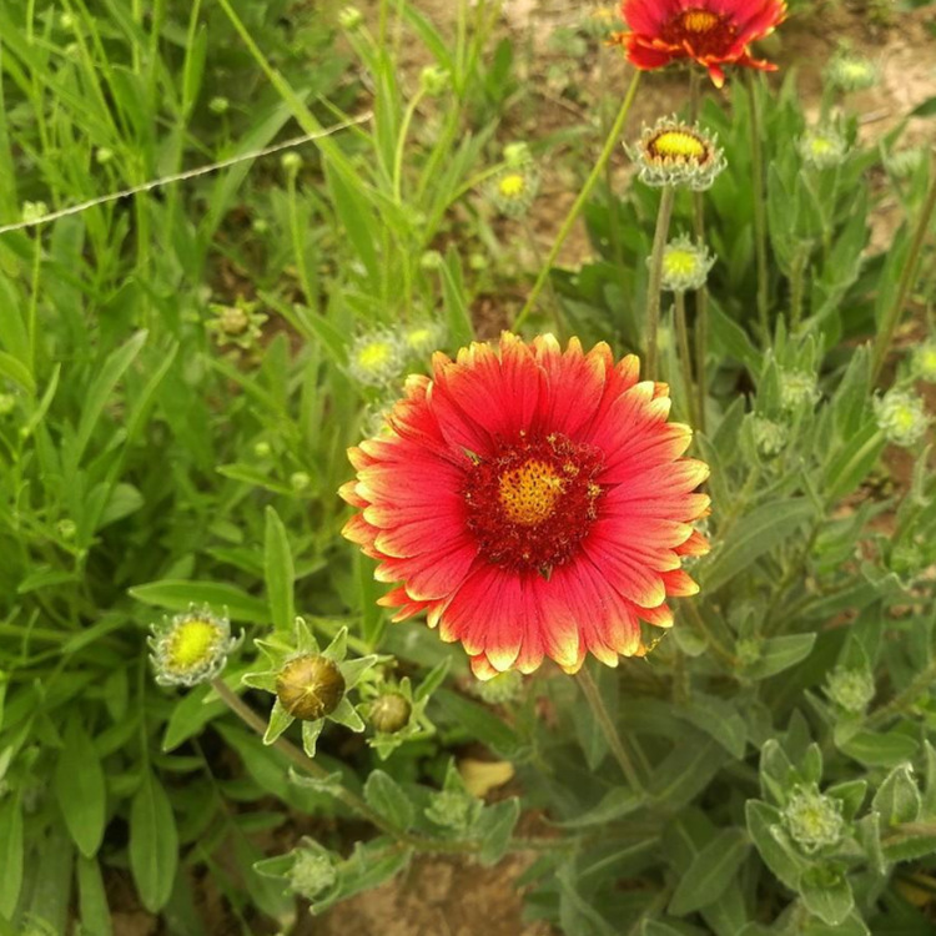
Question: Straight-line distance, the green leaf located at <202, 595> to the green stem located at <760, 209>?
A: 77 mm
B: 120 mm
C: 186 mm
Answer: C: 186 mm

Question: Would you mind estimating how wide the green stem located at <760, 209> is? Roughly is fine.
Answer: 2 mm.

Question: How wide does the hand have to open to take the red blanket flower located at <531, 503>?
A: 70 mm
B: 100 mm
Answer: A: 70 mm

Question: Hey, how wide's the dark red flower center located at <533, 501>?
A: 43 mm
B: 27 mm
Answer: B: 27 mm

Question: How far back from the lens is the dark red flower center located at <533, 501>?
A: 573 mm
B: 303 mm
Answer: B: 303 mm

